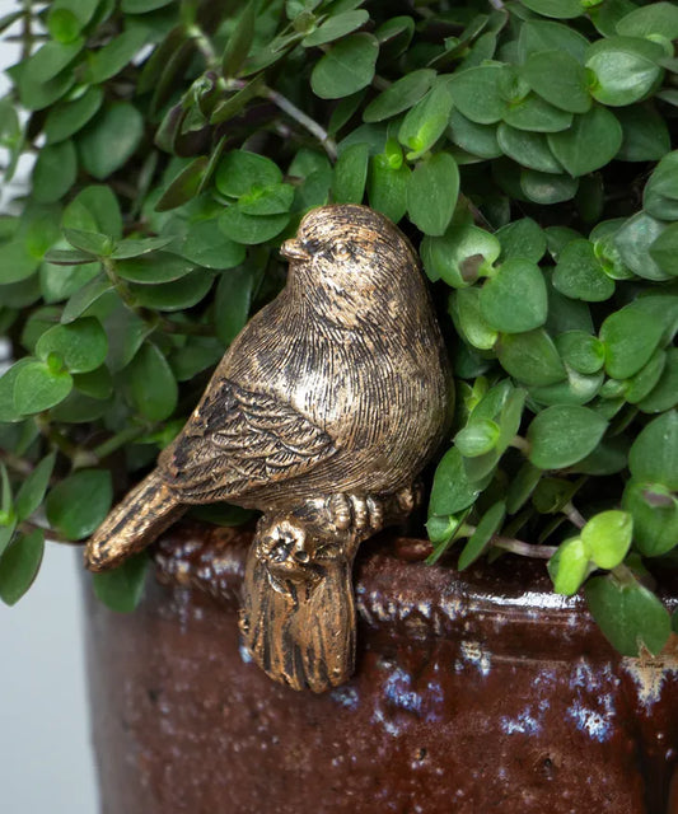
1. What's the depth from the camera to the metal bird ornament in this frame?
About 39.0 cm
